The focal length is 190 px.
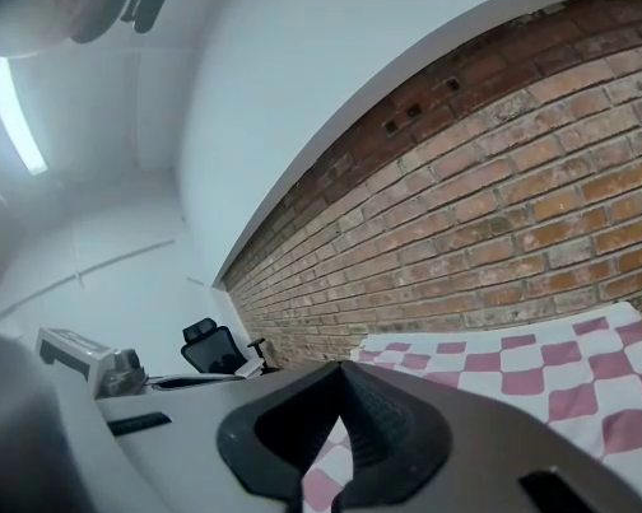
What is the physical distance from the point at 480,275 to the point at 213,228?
5.091ft

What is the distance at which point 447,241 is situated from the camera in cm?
42.9

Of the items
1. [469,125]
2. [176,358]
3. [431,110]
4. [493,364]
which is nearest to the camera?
[493,364]

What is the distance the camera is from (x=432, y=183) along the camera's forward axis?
1.379 ft

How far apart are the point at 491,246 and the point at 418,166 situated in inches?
10.60

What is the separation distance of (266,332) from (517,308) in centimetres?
169.7

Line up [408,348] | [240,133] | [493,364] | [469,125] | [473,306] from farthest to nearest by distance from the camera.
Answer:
[240,133]
[408,348]
[473,306]
[469,125]
[493,364]

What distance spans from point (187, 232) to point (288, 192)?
79.73 inches

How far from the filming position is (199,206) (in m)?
1.511

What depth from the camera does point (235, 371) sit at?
5.196 ft

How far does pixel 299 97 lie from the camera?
1.532ft

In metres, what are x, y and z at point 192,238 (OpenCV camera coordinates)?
(-1.538, -0.226, 2.144)

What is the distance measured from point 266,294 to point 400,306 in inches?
38.47

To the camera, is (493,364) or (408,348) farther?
(408,348)

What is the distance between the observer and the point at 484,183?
13.04 inches

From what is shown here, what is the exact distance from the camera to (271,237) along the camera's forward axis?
103.7 centimetres

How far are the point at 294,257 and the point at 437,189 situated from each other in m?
0.687

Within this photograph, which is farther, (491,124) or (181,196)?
(181,196)

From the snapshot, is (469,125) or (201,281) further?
(201,281)

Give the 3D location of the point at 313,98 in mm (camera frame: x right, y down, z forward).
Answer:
(-29, -417, 437)

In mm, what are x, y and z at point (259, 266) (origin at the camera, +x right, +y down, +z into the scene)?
(-412, 65, 1270)

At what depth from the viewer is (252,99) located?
620mm

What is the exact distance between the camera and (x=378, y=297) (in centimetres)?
64.0
